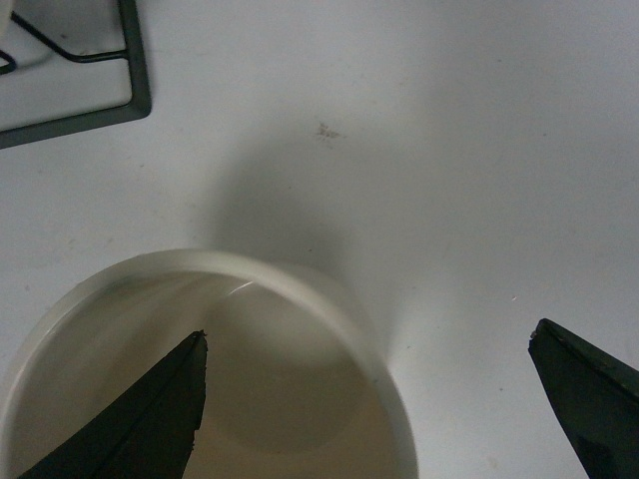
The estimated depth of the spot at pixel (388, 89) from the camera is 17.1 cm.
The camera depth at the spot at pixel (314, 94) is 17.5 cm.
Straight-line distance, the spot at pixel (314, 94) to the spot at pixel (90, 59): 10.5 cm.
The depth of the spot at pixel (86, 205) is 18.6 cm.
